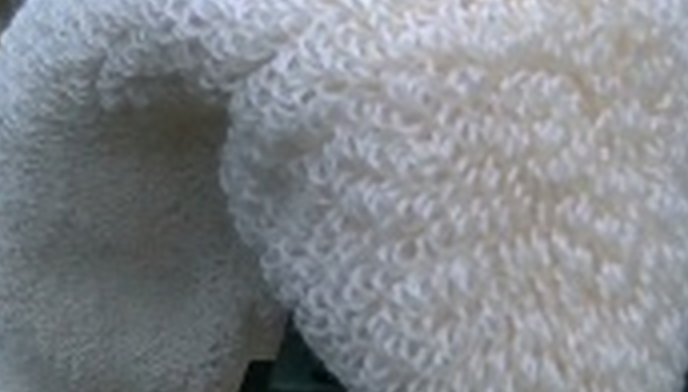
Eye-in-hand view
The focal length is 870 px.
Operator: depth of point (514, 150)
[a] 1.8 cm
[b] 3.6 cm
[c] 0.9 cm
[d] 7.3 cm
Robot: [d]
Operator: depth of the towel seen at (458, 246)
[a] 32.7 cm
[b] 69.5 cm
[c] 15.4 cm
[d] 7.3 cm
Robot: [d]
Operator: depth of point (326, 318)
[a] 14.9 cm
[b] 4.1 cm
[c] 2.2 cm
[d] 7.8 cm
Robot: [d]
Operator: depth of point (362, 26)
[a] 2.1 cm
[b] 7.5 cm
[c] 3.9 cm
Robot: [b]
